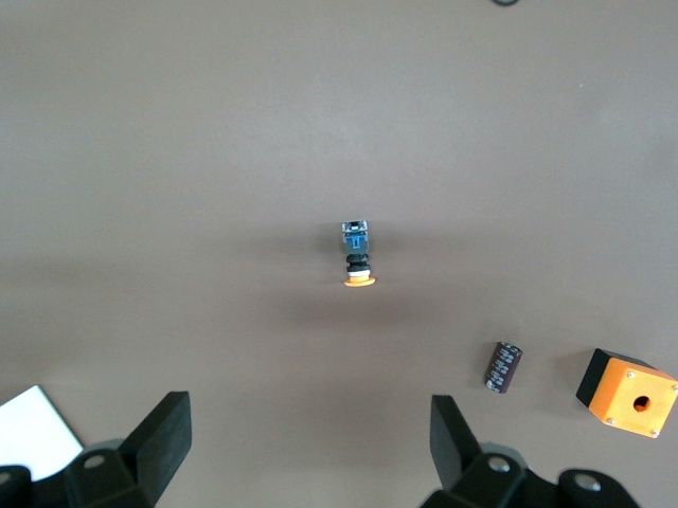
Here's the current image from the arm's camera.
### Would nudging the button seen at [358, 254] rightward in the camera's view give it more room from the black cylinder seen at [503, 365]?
no

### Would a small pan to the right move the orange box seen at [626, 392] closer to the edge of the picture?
no

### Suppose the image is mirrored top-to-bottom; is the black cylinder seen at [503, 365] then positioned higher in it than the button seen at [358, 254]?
yes

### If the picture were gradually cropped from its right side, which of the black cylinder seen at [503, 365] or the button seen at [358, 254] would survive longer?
the button

